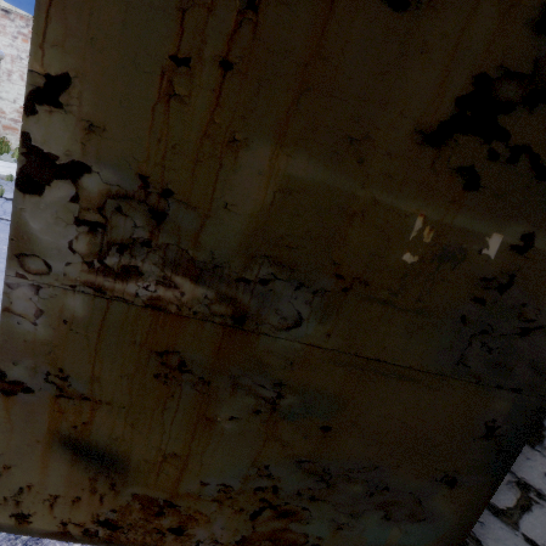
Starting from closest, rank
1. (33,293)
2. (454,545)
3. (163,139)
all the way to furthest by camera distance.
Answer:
(163,139) → (33,293) → (454,545)

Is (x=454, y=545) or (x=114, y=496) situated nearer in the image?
(x=114, y=496)

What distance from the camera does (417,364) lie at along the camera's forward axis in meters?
2.04

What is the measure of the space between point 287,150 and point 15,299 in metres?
1.35

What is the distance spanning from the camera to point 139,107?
145 cm

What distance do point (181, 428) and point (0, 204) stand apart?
8850 millimetres

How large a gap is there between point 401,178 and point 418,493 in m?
1.80

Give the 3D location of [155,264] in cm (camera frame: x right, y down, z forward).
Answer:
(-52, -4, 167)

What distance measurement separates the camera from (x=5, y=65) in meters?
13.8

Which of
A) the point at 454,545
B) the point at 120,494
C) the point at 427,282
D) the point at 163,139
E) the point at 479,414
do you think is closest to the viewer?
the point at 163,139

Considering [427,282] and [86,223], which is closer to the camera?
[86,223]

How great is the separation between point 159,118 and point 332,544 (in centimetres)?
253

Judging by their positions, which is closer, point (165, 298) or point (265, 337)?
point (165, 298)

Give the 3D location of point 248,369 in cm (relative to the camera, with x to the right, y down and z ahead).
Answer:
(-13, 47, 191)

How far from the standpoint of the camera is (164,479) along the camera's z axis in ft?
6.77

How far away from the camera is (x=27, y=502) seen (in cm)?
199

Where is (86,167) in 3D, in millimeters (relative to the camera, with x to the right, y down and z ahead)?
(-751, -428, 1492)

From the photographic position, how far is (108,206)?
155 centimetres

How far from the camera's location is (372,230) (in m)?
1.77

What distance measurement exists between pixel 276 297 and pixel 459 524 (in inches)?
74.2

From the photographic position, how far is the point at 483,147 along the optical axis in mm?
1718

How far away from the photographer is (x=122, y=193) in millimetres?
1547

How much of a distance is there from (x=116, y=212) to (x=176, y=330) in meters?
0.60
